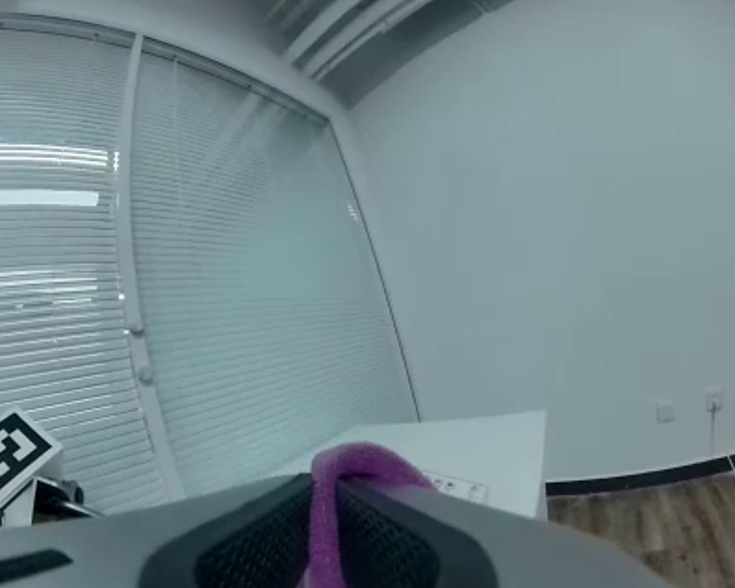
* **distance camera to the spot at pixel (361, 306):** 4 ft
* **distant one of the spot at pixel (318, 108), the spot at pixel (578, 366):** The spot at pixel (318, 108)
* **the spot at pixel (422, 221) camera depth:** 5 ft
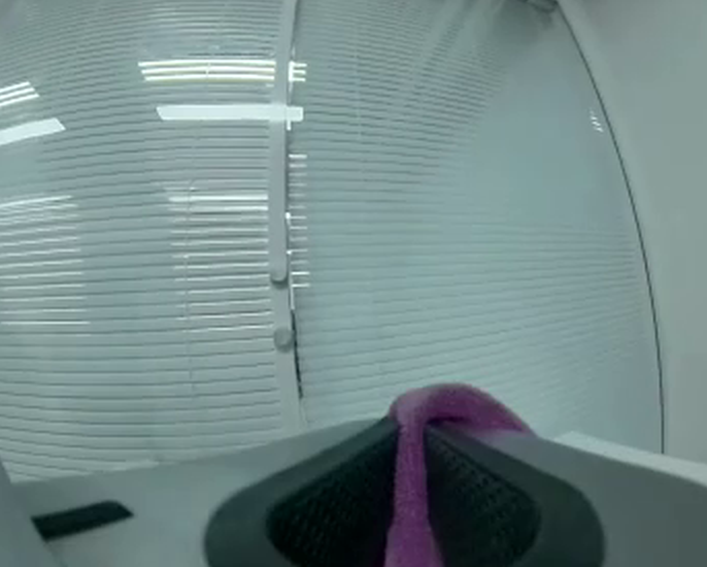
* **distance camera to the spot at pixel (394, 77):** 2 ft
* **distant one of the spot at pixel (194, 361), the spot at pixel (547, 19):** The spot at pixel (547, 19)
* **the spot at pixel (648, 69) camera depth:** 2 ft
